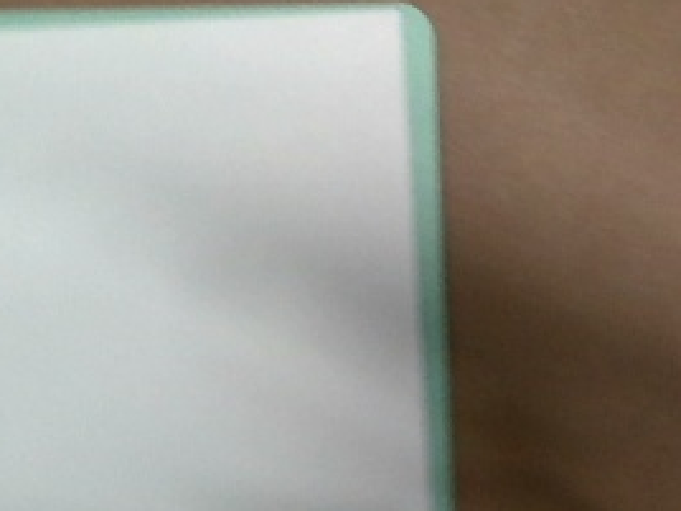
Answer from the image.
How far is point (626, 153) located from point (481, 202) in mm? 43
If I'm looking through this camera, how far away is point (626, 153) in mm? 270
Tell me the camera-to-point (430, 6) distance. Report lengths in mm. 276
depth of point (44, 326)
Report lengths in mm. 298
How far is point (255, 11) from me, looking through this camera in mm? 283
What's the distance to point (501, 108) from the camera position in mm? 275
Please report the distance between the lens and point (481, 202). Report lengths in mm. 277
